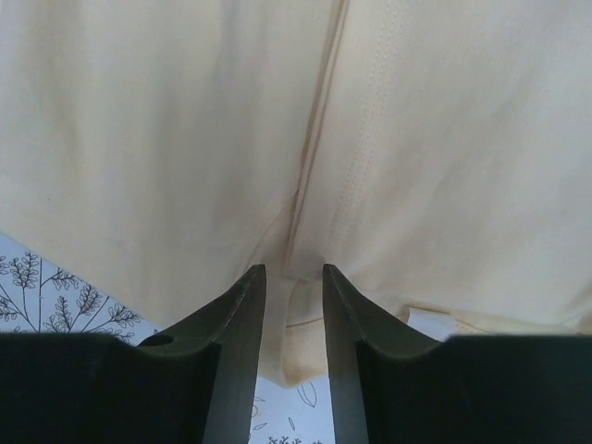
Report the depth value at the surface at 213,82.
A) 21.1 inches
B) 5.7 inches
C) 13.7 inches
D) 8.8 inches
B)

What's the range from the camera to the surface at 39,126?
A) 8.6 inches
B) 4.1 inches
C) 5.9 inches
C)

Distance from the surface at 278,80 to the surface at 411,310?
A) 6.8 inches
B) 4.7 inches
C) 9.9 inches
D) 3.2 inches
B)

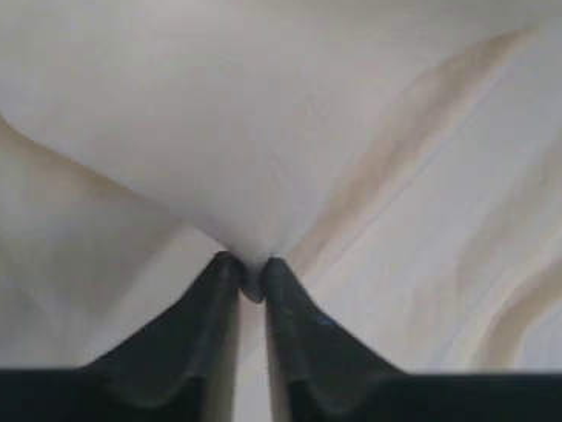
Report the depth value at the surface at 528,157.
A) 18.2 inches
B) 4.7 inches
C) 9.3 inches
C)

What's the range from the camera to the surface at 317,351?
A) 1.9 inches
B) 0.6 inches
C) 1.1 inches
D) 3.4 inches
D)

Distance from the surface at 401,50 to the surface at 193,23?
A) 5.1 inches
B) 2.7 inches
B)

